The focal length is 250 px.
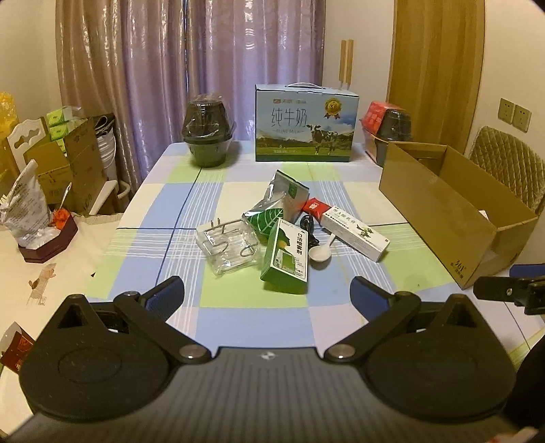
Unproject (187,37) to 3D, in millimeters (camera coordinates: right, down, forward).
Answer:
(-467, -1044, 1161)

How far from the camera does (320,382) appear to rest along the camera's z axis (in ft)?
0.160

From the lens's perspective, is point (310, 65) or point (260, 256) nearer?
point (260, 256)

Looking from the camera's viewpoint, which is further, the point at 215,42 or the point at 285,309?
the point at 215,42

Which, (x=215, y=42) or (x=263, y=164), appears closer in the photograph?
(x=263, y=164)

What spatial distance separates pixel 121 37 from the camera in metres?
1.082

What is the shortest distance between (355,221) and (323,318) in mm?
194

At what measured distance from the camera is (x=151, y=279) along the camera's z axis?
0.356 metres

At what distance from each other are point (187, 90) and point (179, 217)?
1.203 meters

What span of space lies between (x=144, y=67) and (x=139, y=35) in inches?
8.90

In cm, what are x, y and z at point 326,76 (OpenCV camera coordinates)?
(34.7, -82.9, 131.7)

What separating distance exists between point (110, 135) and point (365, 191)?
4.742 ft

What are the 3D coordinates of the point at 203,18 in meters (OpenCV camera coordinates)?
(-0.380, -1.166, 1.132)

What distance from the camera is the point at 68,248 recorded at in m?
0.754

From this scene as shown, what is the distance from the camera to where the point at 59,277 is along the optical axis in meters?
0.636

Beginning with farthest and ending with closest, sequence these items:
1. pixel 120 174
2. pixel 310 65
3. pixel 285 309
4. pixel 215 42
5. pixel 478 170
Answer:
pixel 120 174 > pixel 310 65 > pixel 215 42 > pixel 478 170 > pixel 285 309

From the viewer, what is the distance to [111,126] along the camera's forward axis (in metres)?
1.284

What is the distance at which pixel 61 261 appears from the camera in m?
0.698

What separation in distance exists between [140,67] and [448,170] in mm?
1649

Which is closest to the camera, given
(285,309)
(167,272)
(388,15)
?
(285,309)

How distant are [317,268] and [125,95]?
1.583 m

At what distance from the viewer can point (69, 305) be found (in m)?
0.070

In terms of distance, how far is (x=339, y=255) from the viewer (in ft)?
1.356
